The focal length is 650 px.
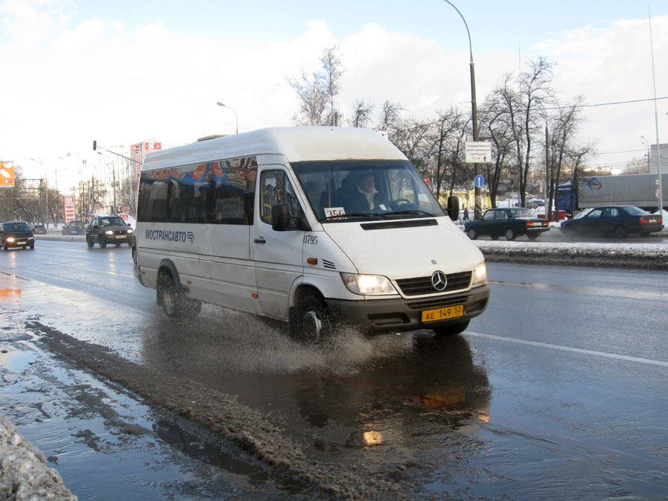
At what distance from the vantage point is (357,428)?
4.70 meters

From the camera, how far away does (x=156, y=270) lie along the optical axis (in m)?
10.6

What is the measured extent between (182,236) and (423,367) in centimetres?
469

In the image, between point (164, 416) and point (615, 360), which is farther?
point (615, 360)

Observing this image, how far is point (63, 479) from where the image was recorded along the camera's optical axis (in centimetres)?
400

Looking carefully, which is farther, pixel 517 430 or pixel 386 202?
pixel 386 202

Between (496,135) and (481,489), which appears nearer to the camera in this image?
(481,489)

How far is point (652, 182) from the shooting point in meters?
47.8

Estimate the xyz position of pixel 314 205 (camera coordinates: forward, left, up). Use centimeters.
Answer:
(691, 21, 47)

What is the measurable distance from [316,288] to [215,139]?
3365 millimetres

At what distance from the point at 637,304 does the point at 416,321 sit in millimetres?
4812

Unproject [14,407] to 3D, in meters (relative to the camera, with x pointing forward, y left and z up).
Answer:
(5.64, 2.76, -1.36)

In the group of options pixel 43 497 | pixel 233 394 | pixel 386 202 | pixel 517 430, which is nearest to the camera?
pixel 43 497

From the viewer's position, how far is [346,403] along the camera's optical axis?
5.30m

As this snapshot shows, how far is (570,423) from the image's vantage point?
15.0 feet

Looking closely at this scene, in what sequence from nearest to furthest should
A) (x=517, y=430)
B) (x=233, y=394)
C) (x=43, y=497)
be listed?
(x=43, y=497) < (x=517, y=430) < (x=233, y=394)

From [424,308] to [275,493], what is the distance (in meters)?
3.09

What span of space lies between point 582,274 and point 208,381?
10.4 m

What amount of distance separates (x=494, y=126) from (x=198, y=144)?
136ft

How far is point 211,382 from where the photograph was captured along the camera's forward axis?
6.20 meters

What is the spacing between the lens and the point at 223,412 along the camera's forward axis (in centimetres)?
502

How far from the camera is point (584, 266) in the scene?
1597 centimetres

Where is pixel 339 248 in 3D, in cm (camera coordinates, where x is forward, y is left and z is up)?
(638, -5, 2)
